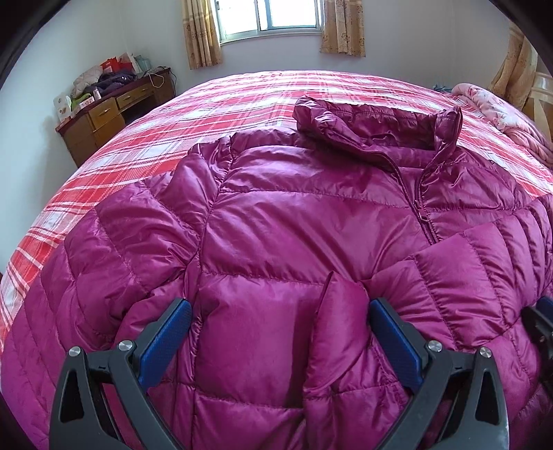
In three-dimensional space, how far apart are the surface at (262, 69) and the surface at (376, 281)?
about 2110 mm
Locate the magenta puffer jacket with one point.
(304, 221)
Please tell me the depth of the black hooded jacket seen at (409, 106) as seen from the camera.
not in the image
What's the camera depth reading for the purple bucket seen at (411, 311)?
not in this picture
